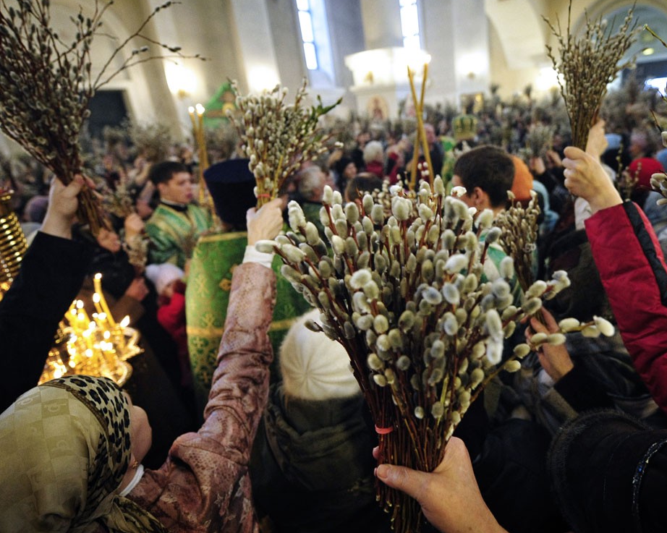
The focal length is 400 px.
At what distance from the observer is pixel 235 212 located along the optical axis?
174 cm

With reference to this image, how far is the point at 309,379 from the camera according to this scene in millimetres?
1260

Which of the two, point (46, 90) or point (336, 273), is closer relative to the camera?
point (336, 273)

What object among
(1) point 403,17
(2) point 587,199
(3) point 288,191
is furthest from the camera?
(1) point 403,17

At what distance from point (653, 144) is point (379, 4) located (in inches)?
359

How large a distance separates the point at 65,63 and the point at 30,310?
83cm

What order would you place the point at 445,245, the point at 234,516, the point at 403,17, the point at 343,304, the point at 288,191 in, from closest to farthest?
the point at 445,245 < the point at 343,304 < the point at 234,516 < the point at 288,191 < the point at 403,17

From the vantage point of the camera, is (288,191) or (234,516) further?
(288,191)

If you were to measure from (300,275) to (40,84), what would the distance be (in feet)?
4.29

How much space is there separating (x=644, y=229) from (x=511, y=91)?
1368 centimetres

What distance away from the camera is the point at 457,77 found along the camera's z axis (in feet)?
38.5

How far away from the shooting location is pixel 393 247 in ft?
2.25

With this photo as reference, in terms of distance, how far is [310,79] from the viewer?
12287 mm

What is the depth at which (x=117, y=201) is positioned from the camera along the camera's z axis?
3.50 m

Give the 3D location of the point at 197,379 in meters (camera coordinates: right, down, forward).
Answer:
(-0.63, 0.52, 1.84)

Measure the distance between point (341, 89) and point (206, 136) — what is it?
292 inches

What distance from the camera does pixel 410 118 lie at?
962cm

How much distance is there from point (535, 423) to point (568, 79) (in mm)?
1365

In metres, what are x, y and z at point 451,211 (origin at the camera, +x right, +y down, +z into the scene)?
(0.18, -0.08, 0.62)

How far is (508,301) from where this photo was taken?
577mm

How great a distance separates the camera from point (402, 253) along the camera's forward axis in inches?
26.5

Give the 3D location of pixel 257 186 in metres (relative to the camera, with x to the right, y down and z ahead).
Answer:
(-0.29, -0.30, 1.50)

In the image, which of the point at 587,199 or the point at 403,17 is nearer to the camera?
the point at 587,199
